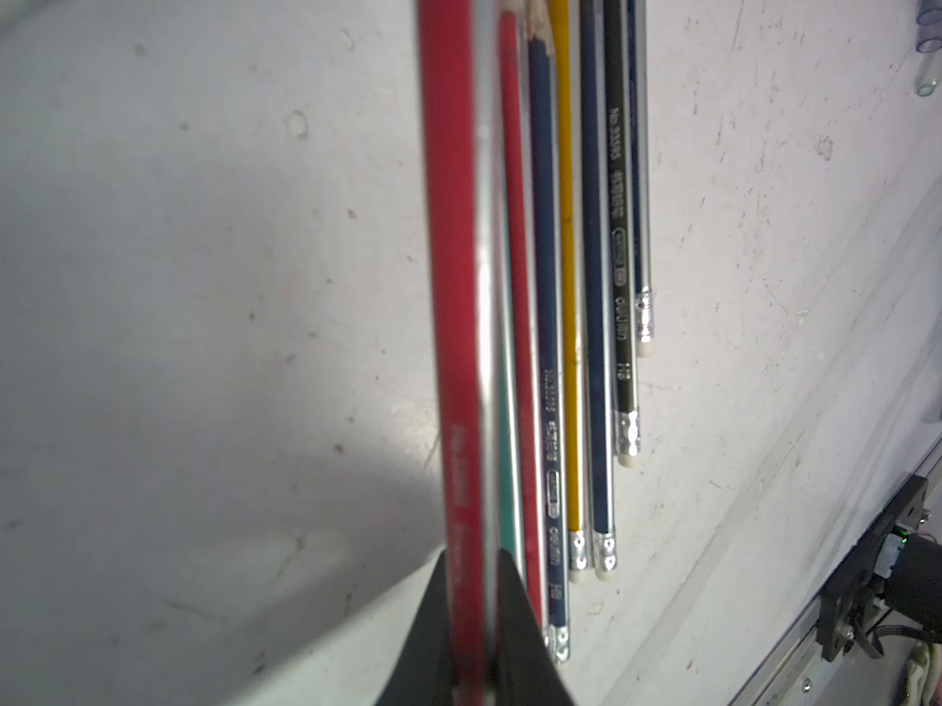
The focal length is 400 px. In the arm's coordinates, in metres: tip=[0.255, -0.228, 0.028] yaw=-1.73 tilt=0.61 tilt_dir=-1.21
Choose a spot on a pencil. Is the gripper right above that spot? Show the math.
Pencil: at (567, 140)
Spot straight below the gripper: (455, 539)
Gap right in the picture ≈ 0.028 m
Gap up in the picture ≈ 0.096 m
Picture right, in the arm's axes = (cos(yaw), sin(yaw)) = (cos(-1.73), sin(-1.73)) = (-0.159, -0.987)
Picture up, in the arm's axes = (-sin(yaw), cos(yaw)) = (0.987, -0.159)
Move = gap right × picture right + gap up × picture up = 0.028 × (-0.159, -0.987) + 0.096 × (0.987, -0.159) = (0.090, -0.043) m
New position = tip + move = (0.255, -0.228) + (0.090, -0.043) = (0.345, -0.271) m
Length of the move = √(0.090² + (-0.043)²) = 0.100 m
Lined up (within 0.02 m)? 0.100 ≥ 0.02, so no
